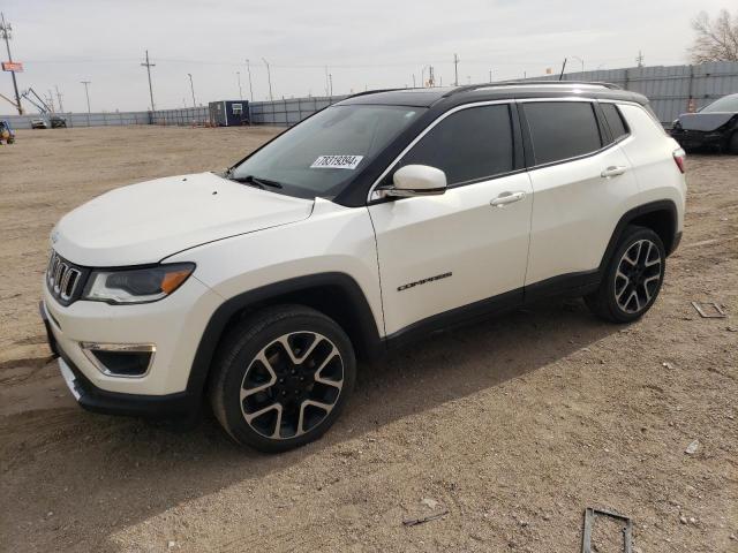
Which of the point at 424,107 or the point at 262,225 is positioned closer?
the point at 262,225

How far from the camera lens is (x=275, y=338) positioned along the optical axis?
284cm

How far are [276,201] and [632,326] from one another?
9.83 ft

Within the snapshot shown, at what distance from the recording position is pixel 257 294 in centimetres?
273

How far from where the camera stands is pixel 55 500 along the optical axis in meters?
2.75

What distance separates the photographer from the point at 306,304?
3168mm

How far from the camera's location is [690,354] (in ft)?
13.3

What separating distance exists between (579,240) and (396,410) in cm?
171

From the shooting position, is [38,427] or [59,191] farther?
[59,191]

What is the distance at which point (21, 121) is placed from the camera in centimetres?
6881

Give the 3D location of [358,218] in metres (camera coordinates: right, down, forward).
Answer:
(-0.06, -0.30, 3.03)

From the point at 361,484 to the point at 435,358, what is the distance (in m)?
1.41

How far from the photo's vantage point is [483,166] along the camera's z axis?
3555mm

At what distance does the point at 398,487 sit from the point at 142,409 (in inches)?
48.9

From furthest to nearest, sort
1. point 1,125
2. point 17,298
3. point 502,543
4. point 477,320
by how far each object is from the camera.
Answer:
point 1,125, point 17,298, point 477,320, point 502,543

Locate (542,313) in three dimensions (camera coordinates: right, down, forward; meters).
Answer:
(1.43, 0.31, 4.85)

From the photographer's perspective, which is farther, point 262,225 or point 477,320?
point 477,320

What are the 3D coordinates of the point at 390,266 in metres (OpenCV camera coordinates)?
(0.11, -0.05, 3.12)

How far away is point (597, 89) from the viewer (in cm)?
432

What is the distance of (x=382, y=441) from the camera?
316 cm

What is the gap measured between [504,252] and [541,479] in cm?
136

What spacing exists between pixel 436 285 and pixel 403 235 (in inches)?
15.5

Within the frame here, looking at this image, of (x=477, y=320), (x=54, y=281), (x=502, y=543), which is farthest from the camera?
(x=477, y=320)
